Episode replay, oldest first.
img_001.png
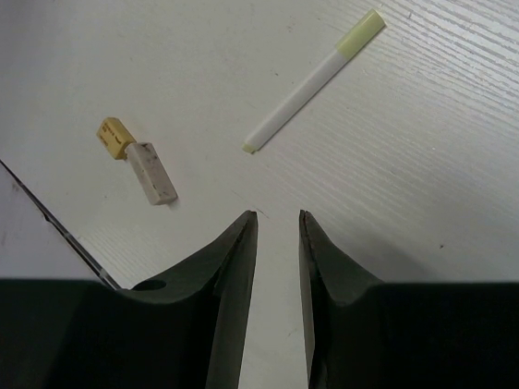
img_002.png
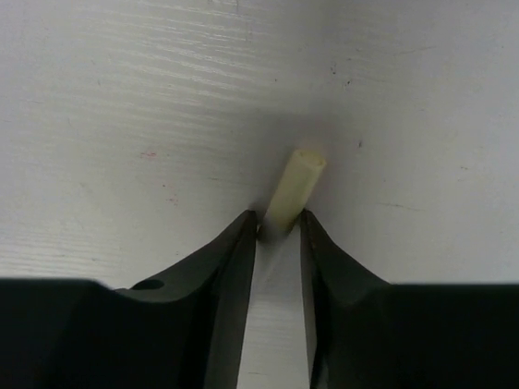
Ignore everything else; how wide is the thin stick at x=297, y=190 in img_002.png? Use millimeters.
Side to side, the width of the thin stick at x=297, y=190 in img_002.png is about 13 mm.

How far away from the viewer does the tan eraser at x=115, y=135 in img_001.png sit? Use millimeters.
The z-distance from the camera to the tan eraser at x=115, y=135 in img_001.png is 310 mm.

